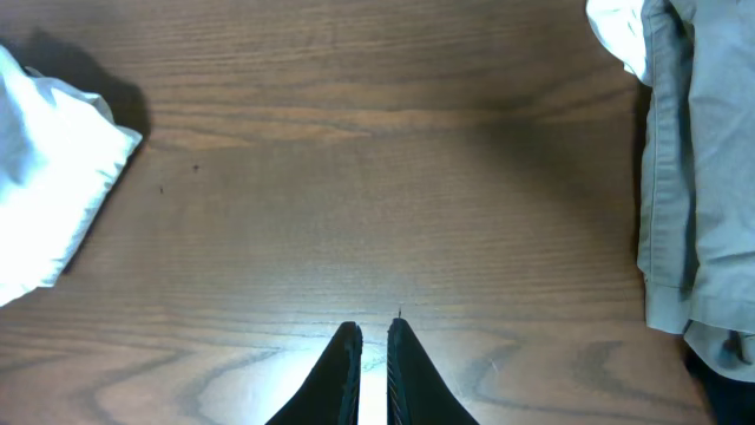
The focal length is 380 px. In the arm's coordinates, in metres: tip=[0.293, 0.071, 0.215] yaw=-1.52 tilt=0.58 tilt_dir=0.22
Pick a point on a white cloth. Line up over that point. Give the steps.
White cloth: at (66, 149)
Going straight down, the gripper lands at: (403, 292)
Error right in the picture ≈ -0.289 m
Error up in the picture ≈ 0.118 m
Picture right, in the arm's axes = (cos(yaw), sin(yaw)) = (cos(-1.52), sin(-1.52)) = (0.051, -0.999)
Picture up, in the arm's axes = (-sin(yaw), cos(yaw)) = (0.999, 0.051)
Move = error right · picture right + error up · picture up = -0.289 · (0.051, -0.999) + 0.118 · (0.999, 0.051) = (0.103, 0.295) m
Target = tip + move = (0.293, 0.071) + (0.103, 0.295) = (0.396, 0.366) m
Length of the move = √(0.103² + 0.295²) = 0.312 m
Lined up to begin with (within 0.02 m)? 0.312 ≥ 0.02, so no
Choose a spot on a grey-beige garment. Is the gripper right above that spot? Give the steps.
Grey-beige garment: at (696, 261)
Going straight down, the gripper lands at: (403, 292)
Error right in the picture ≈ 0.206 m
Error up in the picture ≈ 0.028 m
Picture right, in the arm's axes = (cos(yaw), sin(yaw)) = (cos(-1.52), sin(-1.52)) = (0.051, -0.999)
Picture up, in the arm's axes = (-sin(yaw), cos(yaw)) = (0.999, 0.051)
Move = error right · picture right + error up · picture up = 0.206 · (0.051, -0.999) + 0.028 · (0.999, 0.051) = (0.038, -0.204) m
Target = tip + move = (0.293, 0.071) + (0.038, -0.204) = (0.331, -0.133) m
Length of the move = √(0.038² + (-0.204)²) = 0.208 m
Lined up (within 0.02 m)? 0.208 ≥ 0.02, so no
